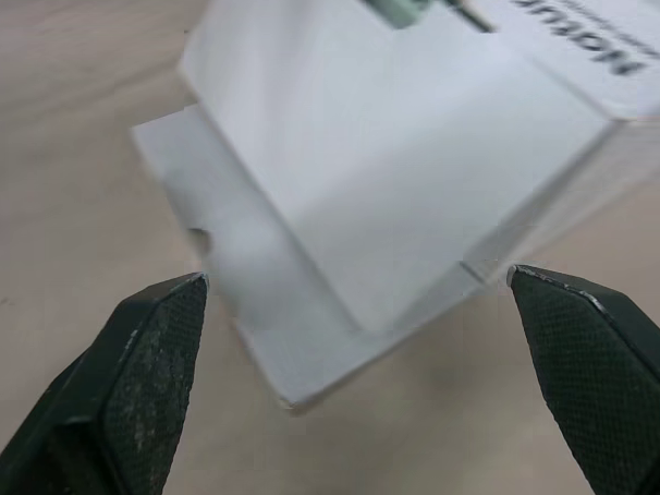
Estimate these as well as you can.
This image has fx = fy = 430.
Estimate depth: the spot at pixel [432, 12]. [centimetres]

~11.9 cm.

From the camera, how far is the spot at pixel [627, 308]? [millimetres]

~72 mm.

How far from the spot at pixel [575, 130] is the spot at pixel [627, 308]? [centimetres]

~4.6 cm.

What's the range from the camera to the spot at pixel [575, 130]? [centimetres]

~9.8 cm.

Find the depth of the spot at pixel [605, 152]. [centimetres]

~10.2 cm.

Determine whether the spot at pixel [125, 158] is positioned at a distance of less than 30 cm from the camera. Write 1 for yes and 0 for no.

1

